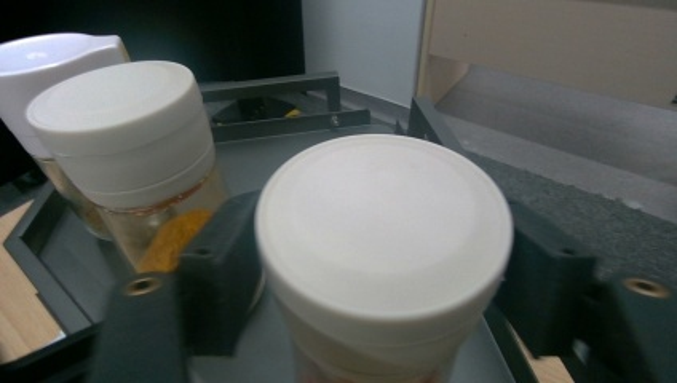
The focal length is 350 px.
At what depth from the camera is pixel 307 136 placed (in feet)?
1.25

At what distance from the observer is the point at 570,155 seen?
155.0 centimetres

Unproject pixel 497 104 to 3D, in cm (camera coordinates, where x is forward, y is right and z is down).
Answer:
(184.6, 84.9, -46.6)

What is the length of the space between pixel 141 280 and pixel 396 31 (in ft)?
5.69

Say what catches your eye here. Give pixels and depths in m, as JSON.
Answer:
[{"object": "cap", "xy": [384, 216], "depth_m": 0.083}]

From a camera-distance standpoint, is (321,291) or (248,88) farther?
(248,88)

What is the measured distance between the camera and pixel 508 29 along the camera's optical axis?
123.7 centimetres

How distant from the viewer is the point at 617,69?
1124 mm

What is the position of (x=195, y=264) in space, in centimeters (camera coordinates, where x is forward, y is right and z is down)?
(7.5, -3.1, 1.6)

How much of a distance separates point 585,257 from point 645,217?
5.403 ft

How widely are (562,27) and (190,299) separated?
1440 mm

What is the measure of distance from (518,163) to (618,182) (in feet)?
1.24

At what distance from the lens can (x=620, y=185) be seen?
54.69 inches

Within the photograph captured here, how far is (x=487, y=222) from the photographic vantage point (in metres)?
0.08

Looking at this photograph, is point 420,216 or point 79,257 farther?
point 79,257

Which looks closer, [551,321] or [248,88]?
[551,321]

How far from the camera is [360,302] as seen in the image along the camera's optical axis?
0.224ft

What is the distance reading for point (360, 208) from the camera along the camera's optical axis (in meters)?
0.09
